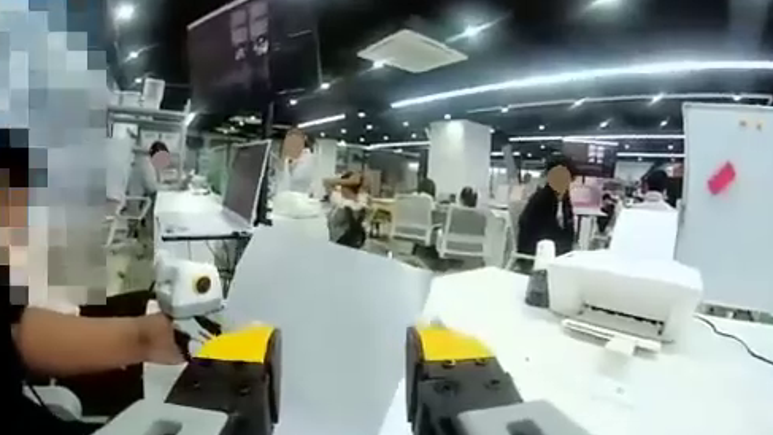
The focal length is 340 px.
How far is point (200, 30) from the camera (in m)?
1.02
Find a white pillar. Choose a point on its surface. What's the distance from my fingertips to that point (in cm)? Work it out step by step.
Where the fingertips would meet: pixel (370, 316), depth ≈ 12.8 cm
White pillar: pixel (459, 143), depth ≈ 551.3 cm
Ahead = object depth - fingertip depth = 551.3 - 12.8 = 538.5 cm
Right of the fingertips ≈ 200.5 cm
Down from the fingertips ≈ -68.1 cm
Total distance = sqrt(ahead^2 + right^2 + down^2) = sqrt(538.5^2 + 200.5^2 + (-68.1)^2) = 578.6 cm
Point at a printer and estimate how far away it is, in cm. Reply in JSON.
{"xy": [611, 294], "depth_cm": 55.5}
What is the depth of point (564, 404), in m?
0.33
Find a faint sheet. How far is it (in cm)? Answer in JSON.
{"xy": [343, 305], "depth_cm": 29.9}
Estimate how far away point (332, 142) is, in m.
5.32
